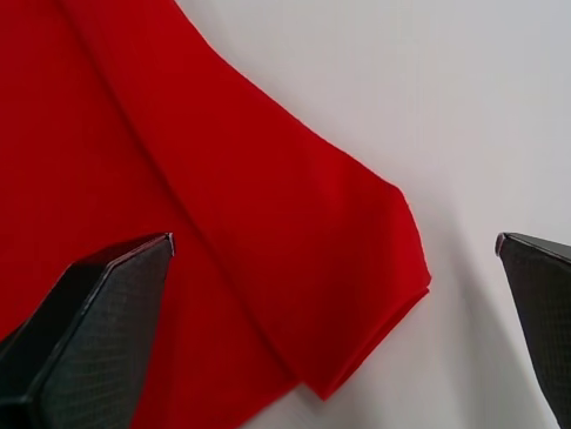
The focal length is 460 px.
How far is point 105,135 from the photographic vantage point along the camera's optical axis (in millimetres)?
137

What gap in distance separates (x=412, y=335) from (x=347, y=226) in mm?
30

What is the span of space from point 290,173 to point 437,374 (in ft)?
0.198

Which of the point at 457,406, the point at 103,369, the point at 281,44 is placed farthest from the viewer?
the point at 281,44

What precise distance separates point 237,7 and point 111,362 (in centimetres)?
12.9

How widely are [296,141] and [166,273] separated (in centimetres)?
5.1

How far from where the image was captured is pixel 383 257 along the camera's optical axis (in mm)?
105

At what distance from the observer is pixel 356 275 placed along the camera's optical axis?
10.5cm

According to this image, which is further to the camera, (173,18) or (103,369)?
(173,18)

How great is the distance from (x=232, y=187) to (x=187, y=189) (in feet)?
0.040

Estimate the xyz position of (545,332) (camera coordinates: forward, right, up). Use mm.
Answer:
(79, 46, -21)

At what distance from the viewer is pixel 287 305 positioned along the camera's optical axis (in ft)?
0.350

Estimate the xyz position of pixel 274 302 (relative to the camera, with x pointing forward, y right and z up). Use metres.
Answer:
(0.107, -0.002, -0.020)

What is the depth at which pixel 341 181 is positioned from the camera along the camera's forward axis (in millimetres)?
120

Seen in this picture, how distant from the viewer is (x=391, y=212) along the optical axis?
0.112 metres

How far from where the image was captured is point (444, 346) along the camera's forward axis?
0.102 metres

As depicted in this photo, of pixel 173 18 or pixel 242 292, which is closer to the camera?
pixel 242 292

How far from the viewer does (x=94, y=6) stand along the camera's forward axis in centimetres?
15.8

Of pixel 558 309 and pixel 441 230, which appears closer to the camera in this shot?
pixel 558 309

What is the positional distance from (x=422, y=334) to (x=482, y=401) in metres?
0.019

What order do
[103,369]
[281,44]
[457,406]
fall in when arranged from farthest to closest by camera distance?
[281,44]
[457,406]
[103,369]

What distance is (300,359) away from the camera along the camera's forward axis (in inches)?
4.02

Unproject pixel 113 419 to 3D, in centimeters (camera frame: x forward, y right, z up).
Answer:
(7.2, -2.6, -3.1)
